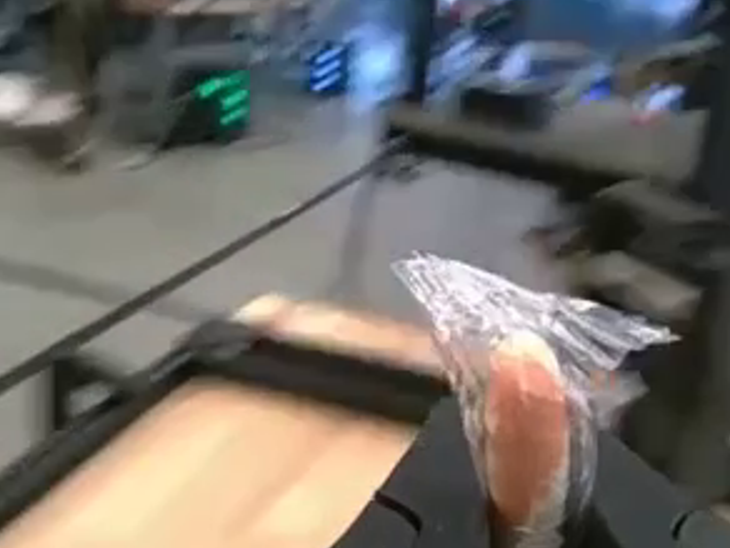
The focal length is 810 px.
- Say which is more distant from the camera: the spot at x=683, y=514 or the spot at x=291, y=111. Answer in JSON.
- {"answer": "spot at x=291, y=111"}
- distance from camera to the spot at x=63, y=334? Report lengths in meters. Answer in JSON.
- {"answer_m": 2.60}
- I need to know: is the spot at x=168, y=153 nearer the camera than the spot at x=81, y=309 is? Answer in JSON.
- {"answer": false}
